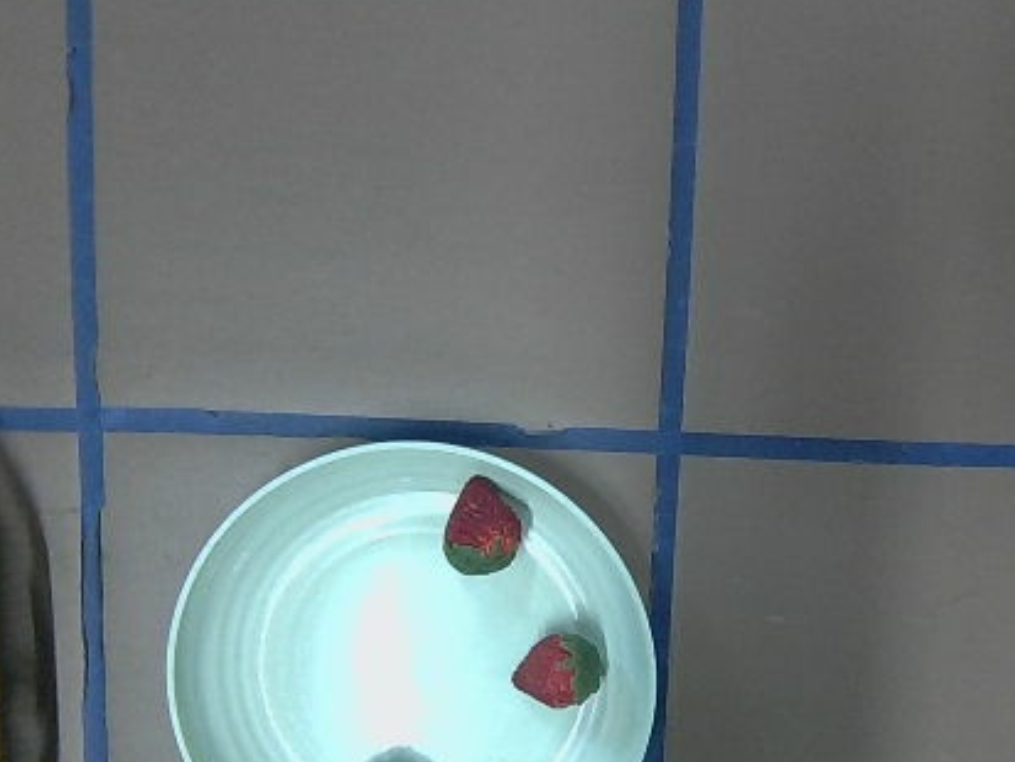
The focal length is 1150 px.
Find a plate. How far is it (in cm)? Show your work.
Location: (330, 682)
Edge pixels: (174, 609), (647, 735)
Apparent size = sqrt((647 - 174)^2 + (735 - 609)^2) = 489 px
Actual size ≈ 19.4 cm
Depth = focal length * actual size / apparent size = 1150 * 19.4 / 489 = 45.6 cm
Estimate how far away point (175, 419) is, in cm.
46.4
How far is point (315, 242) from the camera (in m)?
0.455
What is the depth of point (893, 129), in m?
0.456
